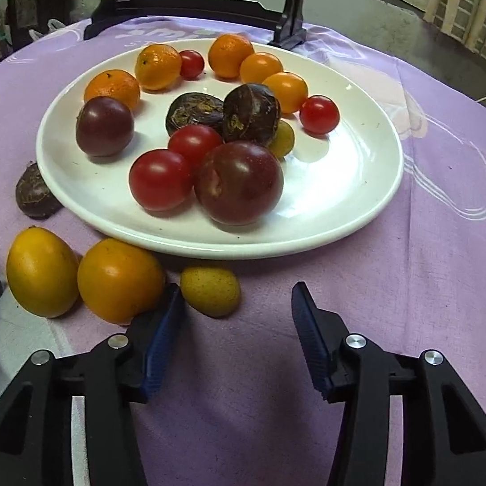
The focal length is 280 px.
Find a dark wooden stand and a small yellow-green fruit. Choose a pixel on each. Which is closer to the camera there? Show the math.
Dark wooden stand: pixel (202, 4), depth ≈ 32.4 cm
Small yellow-green fruit: pixel (209, 289), depth ≈ 11.1 cm
Depths: 11.1 < 32.4
Closer to the camera: small yellow-green fruit
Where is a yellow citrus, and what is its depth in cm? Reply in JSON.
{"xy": [40, 272], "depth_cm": 9.0}
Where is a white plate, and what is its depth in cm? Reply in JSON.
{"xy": [370, 206], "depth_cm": 12.3}
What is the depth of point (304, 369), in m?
0.108
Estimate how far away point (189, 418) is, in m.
0.091
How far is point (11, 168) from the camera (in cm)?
16.0
